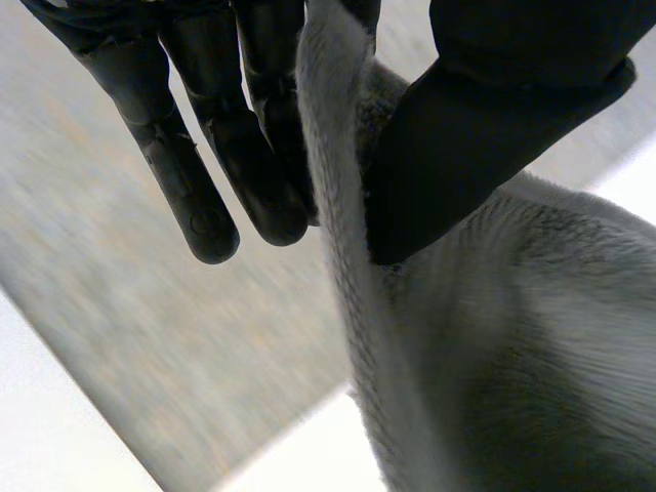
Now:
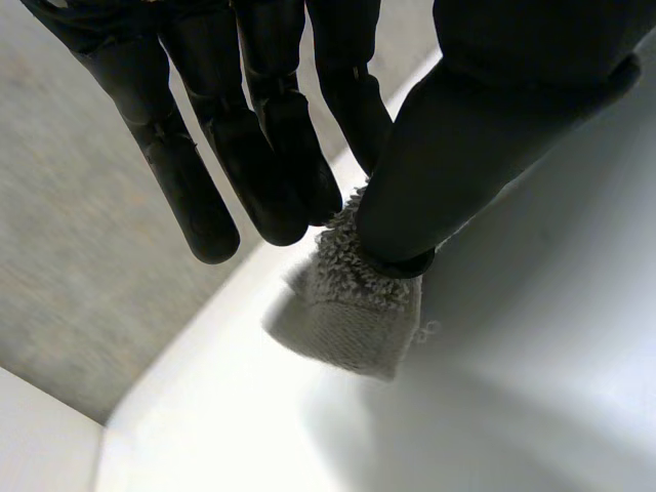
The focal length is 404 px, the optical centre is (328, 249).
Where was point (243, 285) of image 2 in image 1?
[341, 414]
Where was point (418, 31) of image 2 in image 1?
[571, 164]
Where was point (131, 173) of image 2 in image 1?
[260, 281]
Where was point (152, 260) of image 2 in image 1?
[261, 364]
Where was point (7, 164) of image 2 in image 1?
[166, 262]
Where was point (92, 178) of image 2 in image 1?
[227, 282]
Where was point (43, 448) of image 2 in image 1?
out of view
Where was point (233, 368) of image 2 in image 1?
out of view
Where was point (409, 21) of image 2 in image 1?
[561, 153]
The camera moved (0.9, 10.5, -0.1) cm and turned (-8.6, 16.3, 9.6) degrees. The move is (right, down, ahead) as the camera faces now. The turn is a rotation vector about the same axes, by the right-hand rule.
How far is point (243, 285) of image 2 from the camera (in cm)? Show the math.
In image 1: (341, 414)
Lens distortion: small
With the camera's turn undone = (341, 414) rotated by (8.6, -16.3, -9.6) degrees = (249, 355)
Shift in y = 355 − 285 = 70 px
Pixels from centre = 355 − 249 = 106 px
Depth = (focal length × move down − pixels from centre × move ahead) / shift = (404 × 10.5 − 106 × (-0.1)) / 70 = (4242 − (-10.6)) / 70 = 4252.6 / 70 = 60.8 cm
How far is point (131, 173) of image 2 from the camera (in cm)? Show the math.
In image 1: (260, 281)
Lens distortion: small
With the camera's turn undone = (260, 281) rotated by (8.6, -16.3, -9.6) degrees = (135, 242)
Shift in y = 242 − 173 = 69 px
Pixels from centre = 242 − 249 = -7 px
Depth = (focal length × move down − pixels from centre × move ahead) / shift = (404 × 10.5 − (-7) × (-0.1)) / 69 = (4242 − 0.7) / 69 = 4241.3 / 69 = 61.5 cm
